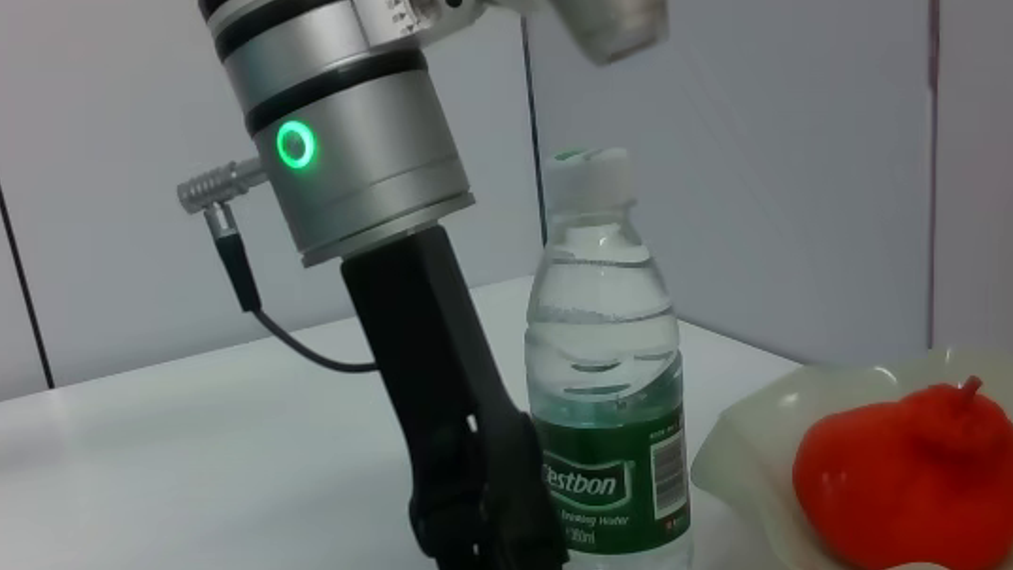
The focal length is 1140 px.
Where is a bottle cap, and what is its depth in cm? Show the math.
Pixel: (583, 180)
Edges: (546, 181), (631, 181)
Apparent size = 631 - 546 = 85 px
Physical size ≈ 3.0 cm
Depth = focal length · physical size / apparent size = 1140 · 3.0 / 85 = 40.2 cm
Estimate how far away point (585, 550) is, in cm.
44.4
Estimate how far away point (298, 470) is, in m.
0.633
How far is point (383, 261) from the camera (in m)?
0.327
